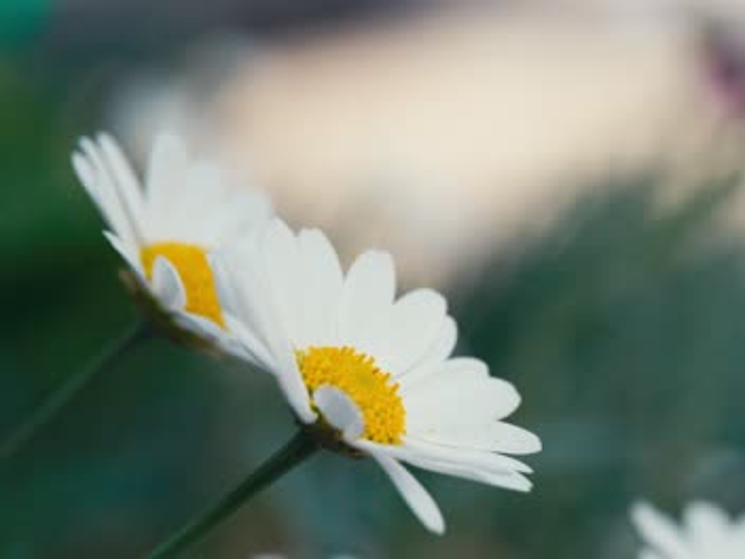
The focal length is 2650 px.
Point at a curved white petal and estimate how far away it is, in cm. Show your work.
Pixel: (451, 466)
Endpoints: (354, 443), (532, 485)
Size in the image = √((532 − 354)² + (485 − 443)²) = 183 px
Actual size ≈ 1.5 cm
Distance from the camera = focal length × actual size / size in the image = 2650 × 1.5 / 183 = 21.7 cm
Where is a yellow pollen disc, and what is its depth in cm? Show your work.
Pixel: (358, 388)
Endpoints: (310, 348), (405, 428)
Size in the image = √((405 − 310)² + (428 − 348)²) = 124 px
Actual size ≈ 1.1 cm
Distance from the camera = focal length × actual size / size in the image = 2650 × 1.1 / 124 = 23.5 cm
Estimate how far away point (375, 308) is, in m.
0.250
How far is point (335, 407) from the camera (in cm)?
22.4
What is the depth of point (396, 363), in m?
0.248
